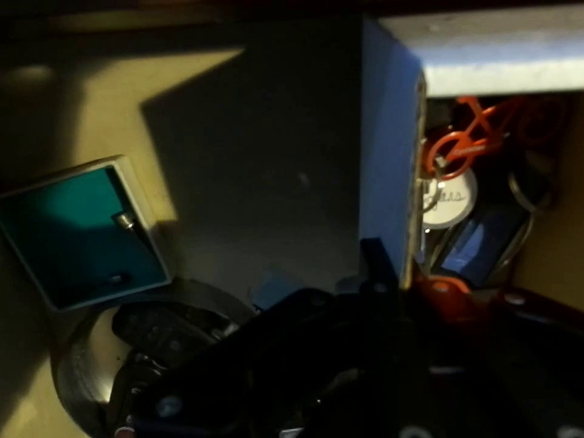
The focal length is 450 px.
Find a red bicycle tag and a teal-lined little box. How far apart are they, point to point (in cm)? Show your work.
Red bicycle tag: pixel (468, 143), depth ≈ 19.8 cm
Teal-lined little box: pixel (76, 236), depth ≈ 24.0 cm
Difference across the image ≈ 19.9 cm
Depth difference = 24.0 - 19.8 = 4.2 cm
Straight-line distance = √(difference across the image² + depth difference²) = √(19.9² + 4.2²) = 20.3 cm
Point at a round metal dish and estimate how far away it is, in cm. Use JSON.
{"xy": [88, 364], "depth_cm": 27.2}
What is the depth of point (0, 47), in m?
0.212
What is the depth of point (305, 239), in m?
0.251
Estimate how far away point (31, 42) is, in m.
0.210
